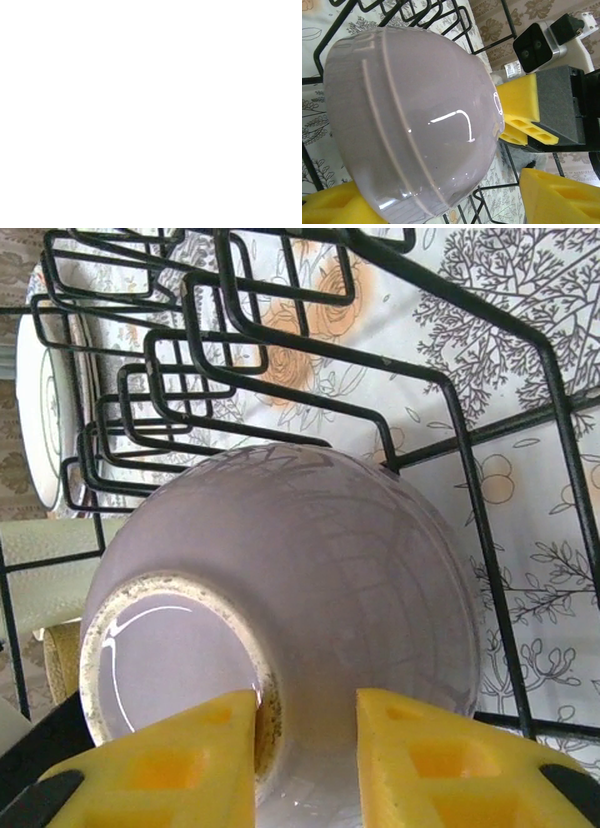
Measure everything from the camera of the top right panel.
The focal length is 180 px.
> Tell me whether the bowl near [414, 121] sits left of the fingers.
Yes.
